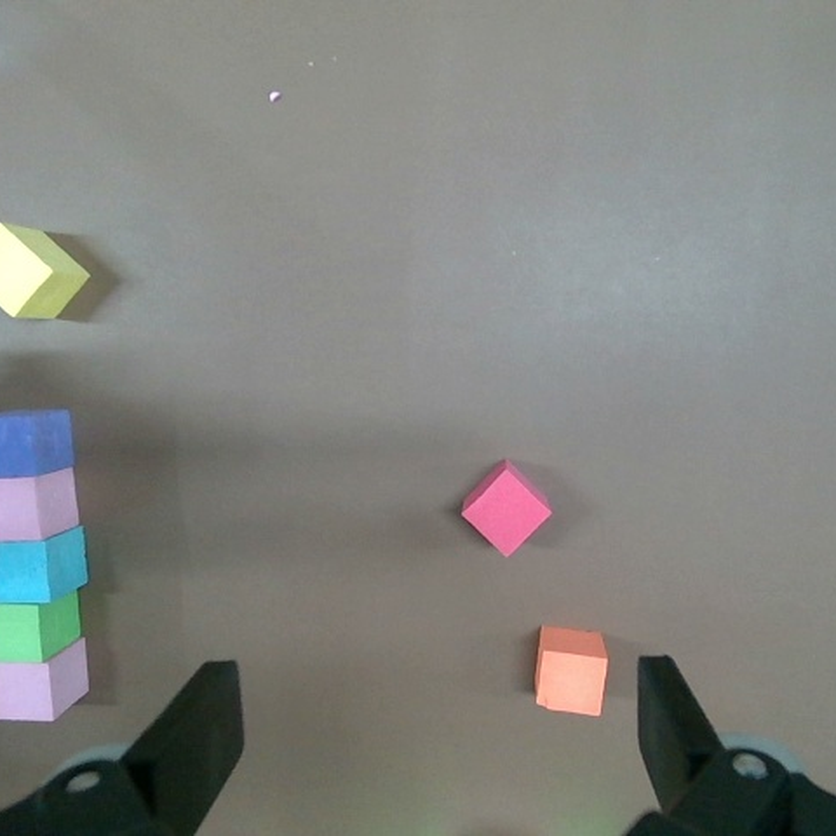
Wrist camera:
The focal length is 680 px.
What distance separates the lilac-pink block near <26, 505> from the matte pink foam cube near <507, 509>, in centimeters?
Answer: Somewhere around 45.5 cm.
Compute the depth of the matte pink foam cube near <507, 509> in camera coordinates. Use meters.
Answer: Depth: 0.619 m.
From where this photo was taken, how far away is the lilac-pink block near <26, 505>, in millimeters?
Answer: The lilac-pink block near <26, 505> sits about 632 mm away.
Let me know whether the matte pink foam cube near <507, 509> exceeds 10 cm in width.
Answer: no
